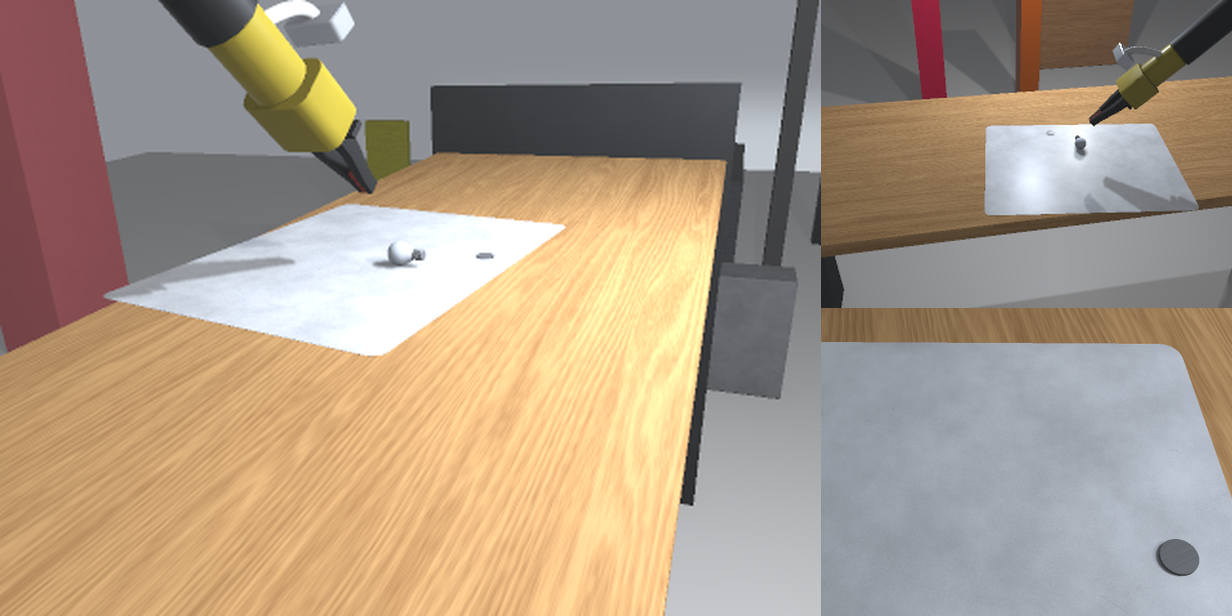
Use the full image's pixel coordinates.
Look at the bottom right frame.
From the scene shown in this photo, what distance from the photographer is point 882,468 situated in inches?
11.37

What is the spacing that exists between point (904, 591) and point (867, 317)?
203 mm

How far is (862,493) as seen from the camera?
27.8cm

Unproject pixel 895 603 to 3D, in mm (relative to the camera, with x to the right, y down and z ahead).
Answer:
(-60, 66, 243)

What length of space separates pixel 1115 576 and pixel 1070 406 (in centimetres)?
11.4

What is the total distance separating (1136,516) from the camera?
0.930 ft

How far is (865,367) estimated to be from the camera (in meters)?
0.335

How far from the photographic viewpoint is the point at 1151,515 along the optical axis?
0.285m

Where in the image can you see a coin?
(1178, 557)

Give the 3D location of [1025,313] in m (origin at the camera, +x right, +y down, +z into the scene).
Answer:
(-0.001, -0.103, 0.380)

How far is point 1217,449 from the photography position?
1.040 ft

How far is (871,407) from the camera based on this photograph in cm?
31.5

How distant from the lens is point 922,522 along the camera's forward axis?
27.0cm

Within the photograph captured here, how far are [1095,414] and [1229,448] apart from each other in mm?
80
